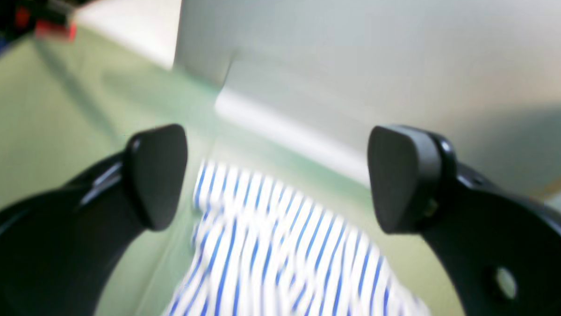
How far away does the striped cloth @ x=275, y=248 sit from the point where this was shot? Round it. 34 cm
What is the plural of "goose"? The plural of "goose" is "geese".
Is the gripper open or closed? The gripper is open, with a wide gap between its fingers.
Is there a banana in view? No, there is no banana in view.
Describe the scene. Two dark gripper fingers reach in from the left and right edges of a blurry view. Between them is a blue and white striped cloth on a pale greenish surface. A smooth grey area fills much of the upper right, and there is a small reddish patch at the upper left.
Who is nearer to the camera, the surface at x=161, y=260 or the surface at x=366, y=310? The surface at x=161, y=260
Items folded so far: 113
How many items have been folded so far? 113 items have been folded so far.
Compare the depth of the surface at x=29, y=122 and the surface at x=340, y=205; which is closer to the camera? The surface at x=29, y=122
